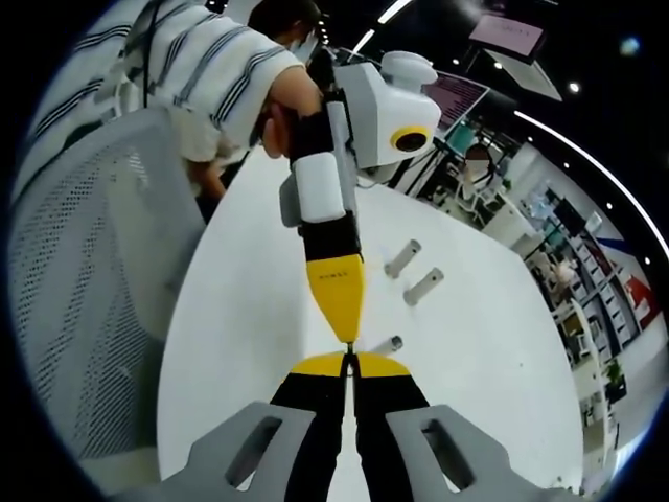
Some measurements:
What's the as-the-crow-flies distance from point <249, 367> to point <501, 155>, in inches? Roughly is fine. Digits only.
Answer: 235
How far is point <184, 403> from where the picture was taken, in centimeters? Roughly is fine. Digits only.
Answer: 11
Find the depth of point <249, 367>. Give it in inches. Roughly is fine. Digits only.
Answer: 6
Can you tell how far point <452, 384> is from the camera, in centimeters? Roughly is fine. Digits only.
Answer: 24
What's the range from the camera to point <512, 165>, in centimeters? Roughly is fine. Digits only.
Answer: 386
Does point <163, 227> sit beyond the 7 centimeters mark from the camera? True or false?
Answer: true
